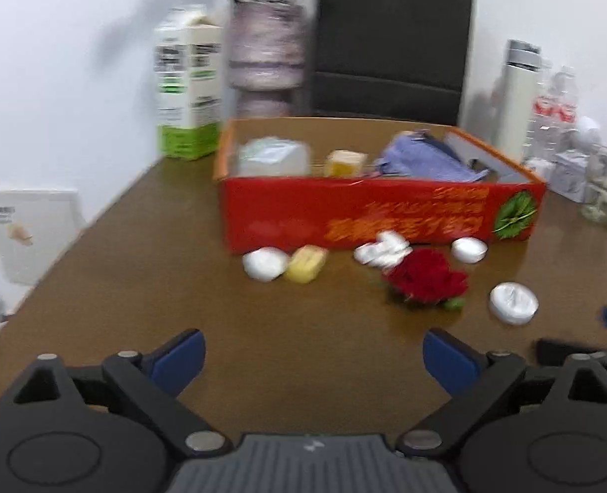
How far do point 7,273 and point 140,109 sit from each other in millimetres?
796

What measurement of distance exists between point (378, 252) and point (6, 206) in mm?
1063

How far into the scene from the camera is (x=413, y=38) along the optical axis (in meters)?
0.503

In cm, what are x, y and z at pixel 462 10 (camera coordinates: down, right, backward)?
(-37.4, 25.0, -46.1)

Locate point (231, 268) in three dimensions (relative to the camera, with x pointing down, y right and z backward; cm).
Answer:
(1.8, -5.9, -30.1)

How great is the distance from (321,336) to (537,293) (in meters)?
0.201

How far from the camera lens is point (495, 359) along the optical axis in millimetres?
93

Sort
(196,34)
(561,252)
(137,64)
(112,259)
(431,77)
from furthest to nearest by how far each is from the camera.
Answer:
(137,64), (431,77), (196,34), (561,252), (112,259)

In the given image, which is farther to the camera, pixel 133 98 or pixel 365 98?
pixel 133 98

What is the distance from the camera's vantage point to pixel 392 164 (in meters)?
0.408

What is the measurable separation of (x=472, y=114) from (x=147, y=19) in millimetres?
682

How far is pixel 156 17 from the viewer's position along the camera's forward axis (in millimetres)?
590

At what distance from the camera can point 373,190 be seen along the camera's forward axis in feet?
0.975

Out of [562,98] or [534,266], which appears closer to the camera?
[534,266]

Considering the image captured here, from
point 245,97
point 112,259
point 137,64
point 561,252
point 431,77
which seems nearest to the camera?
point 112,259

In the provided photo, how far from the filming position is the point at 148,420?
0.067 meters

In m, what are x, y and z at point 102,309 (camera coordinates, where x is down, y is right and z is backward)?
(0.047, -0.151, -0.247)

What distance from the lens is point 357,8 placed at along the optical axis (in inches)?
19.31

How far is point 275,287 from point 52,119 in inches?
30.99

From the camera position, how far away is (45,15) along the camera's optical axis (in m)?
0.566

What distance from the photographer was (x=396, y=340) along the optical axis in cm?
23.7

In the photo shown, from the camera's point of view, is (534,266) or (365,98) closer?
(534,266)

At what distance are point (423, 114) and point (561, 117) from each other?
32.8 centimetres
